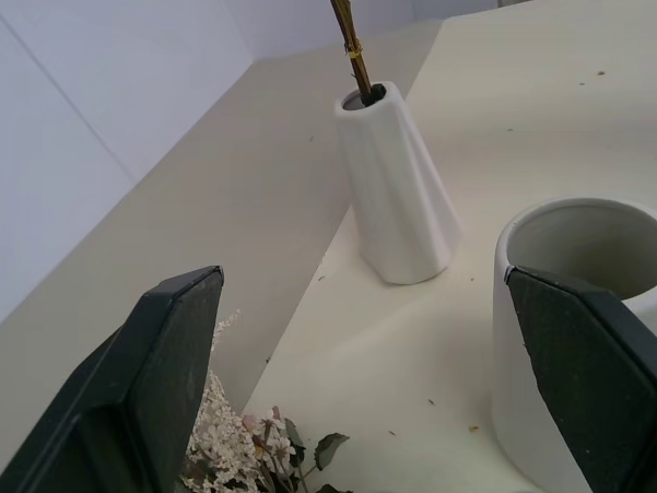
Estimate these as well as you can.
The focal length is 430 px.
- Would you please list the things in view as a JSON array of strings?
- ["white fluted vase", "thin brown stems", "white cylindrical container", "dried flowers", "dark gripper jaws", "pale surface", "small bits of debris", "wall"]
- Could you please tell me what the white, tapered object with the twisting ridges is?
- It is a vase.
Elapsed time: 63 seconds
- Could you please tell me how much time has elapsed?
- The elapsed time is 63 seconds.
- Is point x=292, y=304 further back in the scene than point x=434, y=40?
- nope
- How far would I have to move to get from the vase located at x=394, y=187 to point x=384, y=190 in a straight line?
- 0.007m
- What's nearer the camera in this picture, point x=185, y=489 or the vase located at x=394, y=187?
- point x=185, y=489
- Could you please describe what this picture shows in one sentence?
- A gripper's two dark jaws are seen over a pale surface with a white fluted vase holding thin brown stems, a white cylindrical container, some dried flowers and a few scattered bits of debris.
